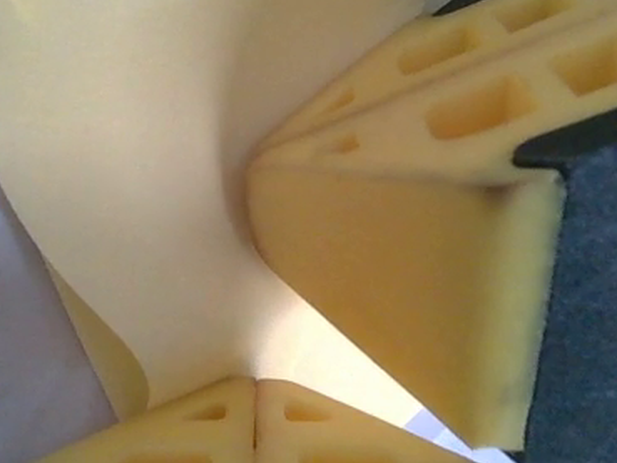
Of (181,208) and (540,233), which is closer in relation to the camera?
(540,233)

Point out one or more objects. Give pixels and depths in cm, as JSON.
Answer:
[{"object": "yellow paper sheet", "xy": [141, 84], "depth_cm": 7.3}]

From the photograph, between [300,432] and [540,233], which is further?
[300,432]

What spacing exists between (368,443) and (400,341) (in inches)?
0.50

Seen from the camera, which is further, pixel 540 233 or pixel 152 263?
pixel 152 263

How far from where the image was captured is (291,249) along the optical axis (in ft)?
0.27

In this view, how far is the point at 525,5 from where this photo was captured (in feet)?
0.27

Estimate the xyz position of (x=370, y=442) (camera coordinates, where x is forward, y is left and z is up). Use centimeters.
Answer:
(7.6, -0.7, -2.3)

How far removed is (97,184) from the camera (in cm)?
7.3

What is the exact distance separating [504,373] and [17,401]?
0.172ft

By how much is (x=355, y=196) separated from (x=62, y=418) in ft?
0.14

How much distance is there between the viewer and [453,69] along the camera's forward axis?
0.08 m

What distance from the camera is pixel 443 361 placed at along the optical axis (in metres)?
0.07

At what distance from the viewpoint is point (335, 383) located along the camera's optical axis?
10.8 centimetres

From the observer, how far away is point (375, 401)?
11.5cm

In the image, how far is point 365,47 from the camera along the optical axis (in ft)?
0.31

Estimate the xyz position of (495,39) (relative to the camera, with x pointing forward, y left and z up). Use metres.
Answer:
(0.078, -0.022, 0.023)

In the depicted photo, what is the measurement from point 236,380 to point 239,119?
3.5cm
